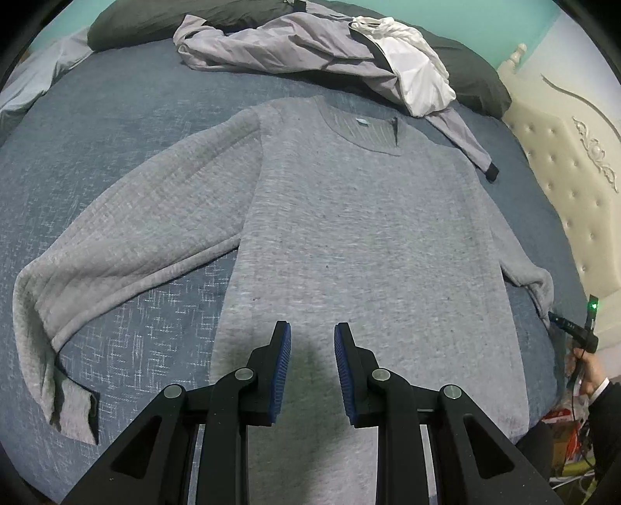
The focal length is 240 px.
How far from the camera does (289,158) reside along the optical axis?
25.3cm

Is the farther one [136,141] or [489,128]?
[489,128]

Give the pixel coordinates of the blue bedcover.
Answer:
[116,128]

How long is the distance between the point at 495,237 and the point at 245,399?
487 millimetres

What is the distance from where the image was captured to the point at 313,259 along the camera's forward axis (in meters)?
0.226

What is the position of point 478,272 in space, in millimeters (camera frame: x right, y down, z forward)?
(241, 11, 284)

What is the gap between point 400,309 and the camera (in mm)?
237

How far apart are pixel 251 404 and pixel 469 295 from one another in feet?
1.001

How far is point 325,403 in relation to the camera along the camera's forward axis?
0.176 meters

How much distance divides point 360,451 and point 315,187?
27.3 cm

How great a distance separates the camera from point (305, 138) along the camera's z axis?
27.9 cm

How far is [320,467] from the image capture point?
0.492ft

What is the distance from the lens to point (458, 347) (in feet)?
0.772

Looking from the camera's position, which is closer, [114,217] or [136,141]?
[114,217]

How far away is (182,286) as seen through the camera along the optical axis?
195 millimetres

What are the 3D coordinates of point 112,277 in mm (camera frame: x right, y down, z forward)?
(-185, 12, 164)

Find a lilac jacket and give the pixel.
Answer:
(291, 50)

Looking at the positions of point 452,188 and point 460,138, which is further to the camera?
point 460,138

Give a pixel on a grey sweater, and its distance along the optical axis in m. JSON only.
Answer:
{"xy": [349, 233], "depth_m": 0.253}

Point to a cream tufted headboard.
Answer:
[563,175]

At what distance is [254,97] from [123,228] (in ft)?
0.981
